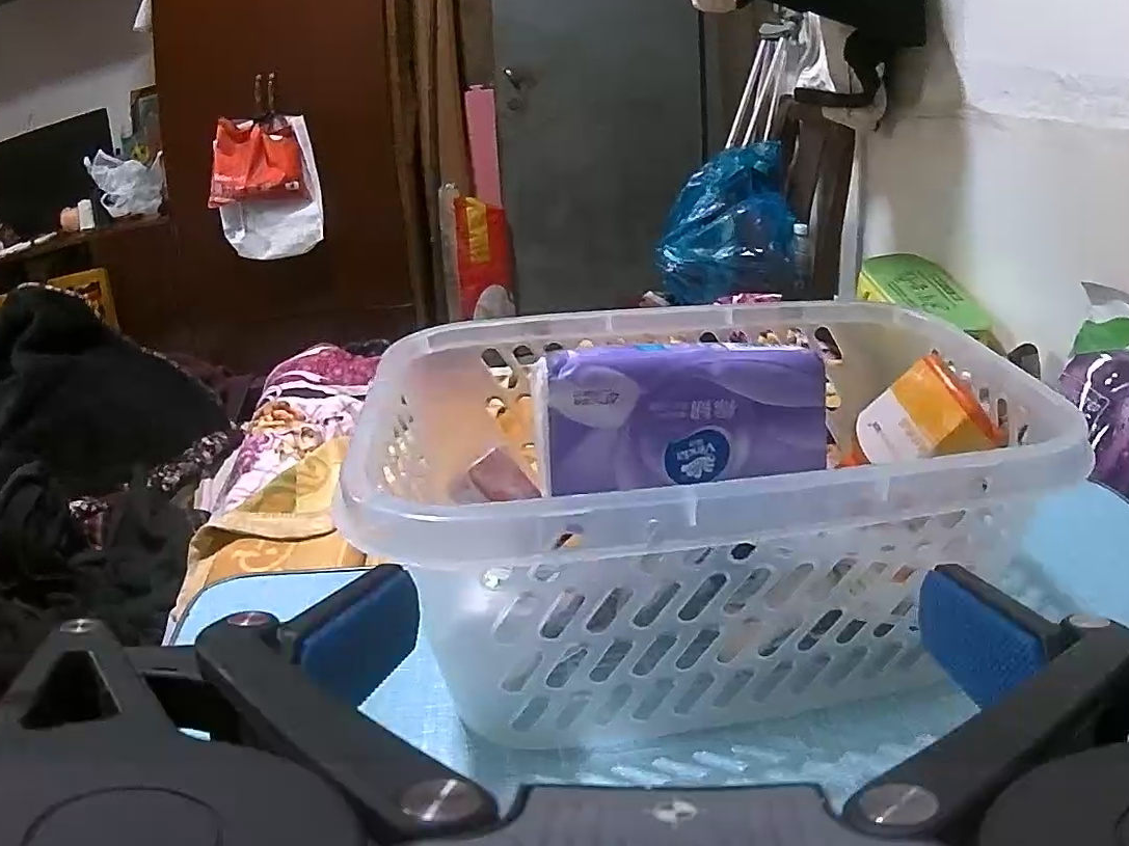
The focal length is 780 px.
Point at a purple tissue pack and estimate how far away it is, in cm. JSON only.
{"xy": [683, 423], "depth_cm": 30.6}
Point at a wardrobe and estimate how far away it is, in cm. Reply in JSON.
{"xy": [273, 23], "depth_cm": 187.7}
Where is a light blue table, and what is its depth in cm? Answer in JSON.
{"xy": [1073, 552], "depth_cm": 39.9}
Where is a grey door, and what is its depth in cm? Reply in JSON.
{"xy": [595, 64], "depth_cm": 246.5}
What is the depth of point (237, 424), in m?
1.204
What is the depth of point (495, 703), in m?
0.270
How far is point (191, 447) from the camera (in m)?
1.088
